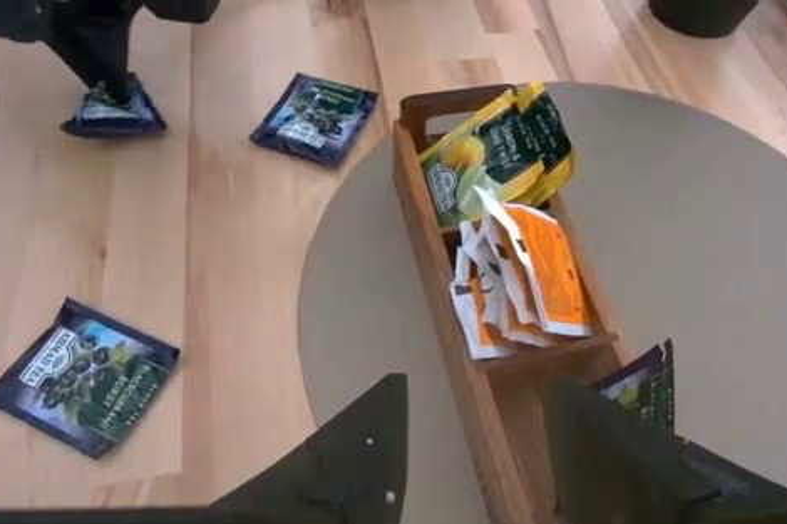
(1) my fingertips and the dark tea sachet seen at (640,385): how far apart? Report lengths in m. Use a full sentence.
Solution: The distance from the fingertips to the dark tea sachet seen at (640,385) is 0.132 m.
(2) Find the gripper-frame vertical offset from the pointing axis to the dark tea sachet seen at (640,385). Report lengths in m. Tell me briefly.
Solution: Move the gripper 0.052 m down.
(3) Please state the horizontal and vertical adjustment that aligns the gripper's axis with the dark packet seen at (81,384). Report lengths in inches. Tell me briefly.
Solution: Go 7.6 in left and 3.2 in down.
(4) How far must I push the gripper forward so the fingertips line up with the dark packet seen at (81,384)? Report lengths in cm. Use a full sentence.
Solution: In the gripper's forward direction, the gap from the tips to the dark packet seen at (81,384) measures 14.9 cm.
